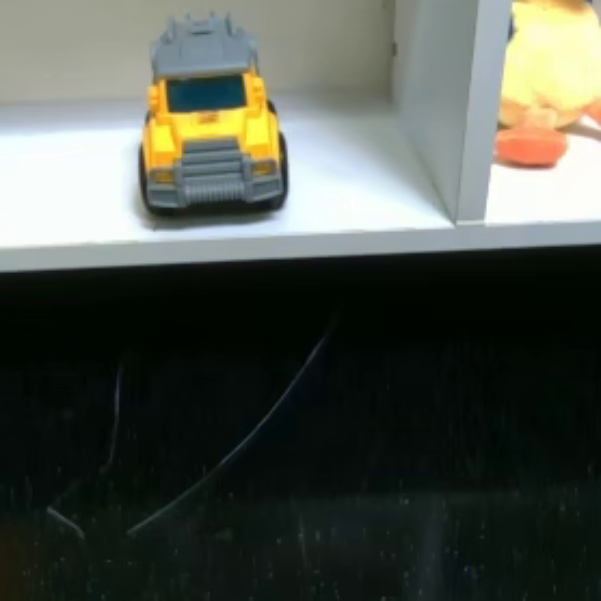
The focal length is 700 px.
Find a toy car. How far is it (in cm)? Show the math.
Location: (215, 156)
Edge pixels: (148, 116), (275, 111)
Apparent size = √((275 − 148)² + (116 − 111)²) = 127 px
Real size ≈ 5.2 cm
Depth = focal length × real size ÷ apparent size = 700 × 5.2 ÷ 127 = 28.7 cm
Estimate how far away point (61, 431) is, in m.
0.34
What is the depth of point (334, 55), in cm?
43.6
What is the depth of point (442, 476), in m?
0.30
